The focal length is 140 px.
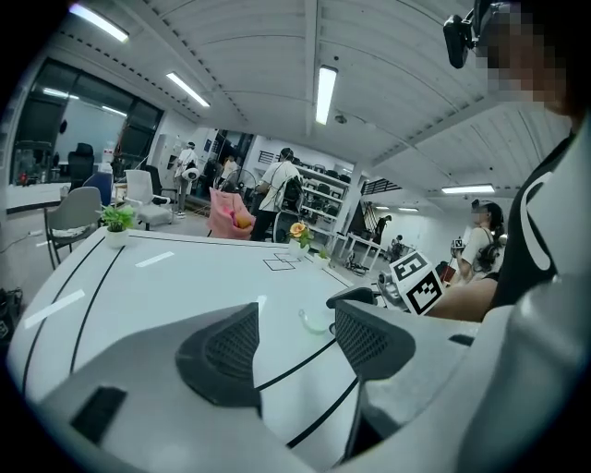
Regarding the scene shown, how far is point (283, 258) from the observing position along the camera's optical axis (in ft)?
1.755

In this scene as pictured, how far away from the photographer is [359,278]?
2.812 m

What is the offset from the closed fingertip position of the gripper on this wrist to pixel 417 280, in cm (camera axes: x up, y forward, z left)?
(-1.1, 4.8, -16.4)

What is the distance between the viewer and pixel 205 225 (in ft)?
8.964

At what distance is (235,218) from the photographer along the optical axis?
6.430 feet

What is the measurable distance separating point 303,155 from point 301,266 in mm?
5170

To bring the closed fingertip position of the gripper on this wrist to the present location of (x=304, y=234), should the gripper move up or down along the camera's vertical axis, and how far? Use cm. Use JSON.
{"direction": "up", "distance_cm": 5.9}

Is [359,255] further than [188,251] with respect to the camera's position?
Yes

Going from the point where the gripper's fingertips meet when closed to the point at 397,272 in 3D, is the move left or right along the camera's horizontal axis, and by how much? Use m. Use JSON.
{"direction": "right", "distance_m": 0.163}

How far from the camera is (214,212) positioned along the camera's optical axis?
1829 millimetres

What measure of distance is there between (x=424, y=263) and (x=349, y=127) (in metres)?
3.339

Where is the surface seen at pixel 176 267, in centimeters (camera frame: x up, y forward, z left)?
(-7.4, 25.9, 27.7)

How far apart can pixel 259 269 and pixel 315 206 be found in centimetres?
327.8

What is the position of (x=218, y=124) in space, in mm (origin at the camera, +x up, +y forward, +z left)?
(3519, 3367, 2489)

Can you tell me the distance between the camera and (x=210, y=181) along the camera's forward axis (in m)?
4.821

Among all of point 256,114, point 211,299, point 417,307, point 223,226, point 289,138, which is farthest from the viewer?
point 289,138

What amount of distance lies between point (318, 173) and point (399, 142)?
1.905 meters

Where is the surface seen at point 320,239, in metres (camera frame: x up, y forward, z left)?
(-0.126, 4.140, -0.706)

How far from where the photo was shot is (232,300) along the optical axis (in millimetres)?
248

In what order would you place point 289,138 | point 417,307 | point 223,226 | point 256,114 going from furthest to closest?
point 289,138 → point 256,114 → point 223,226 → point 417,307

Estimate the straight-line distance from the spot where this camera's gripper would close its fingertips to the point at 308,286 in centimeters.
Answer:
30.9

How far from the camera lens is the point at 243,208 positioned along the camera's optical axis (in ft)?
7.573

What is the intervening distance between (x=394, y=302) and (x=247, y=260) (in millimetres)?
392

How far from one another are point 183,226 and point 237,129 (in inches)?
128.32

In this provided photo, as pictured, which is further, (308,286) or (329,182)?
(329,182)

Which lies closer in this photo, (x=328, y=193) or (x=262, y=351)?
(x=262, y=351)

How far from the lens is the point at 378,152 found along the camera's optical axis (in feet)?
9.432
